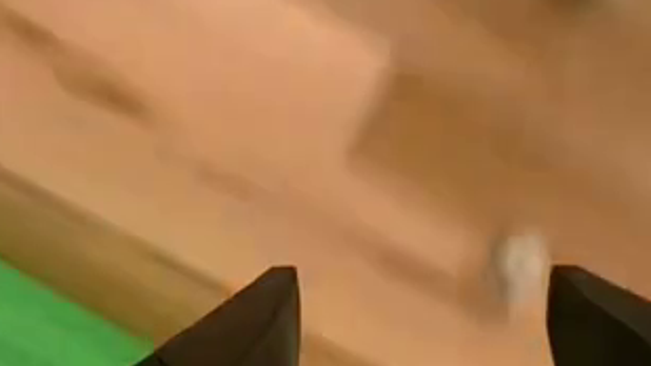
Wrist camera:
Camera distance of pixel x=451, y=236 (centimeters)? 18.6 centimeters
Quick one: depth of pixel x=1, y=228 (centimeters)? 22.6 centimeters
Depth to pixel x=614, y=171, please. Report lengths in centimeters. 16.8 centimeters
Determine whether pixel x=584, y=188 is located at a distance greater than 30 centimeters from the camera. no
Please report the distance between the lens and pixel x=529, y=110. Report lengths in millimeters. 170 millimeters
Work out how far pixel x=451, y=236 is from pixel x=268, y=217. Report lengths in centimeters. 5.3 centimeters
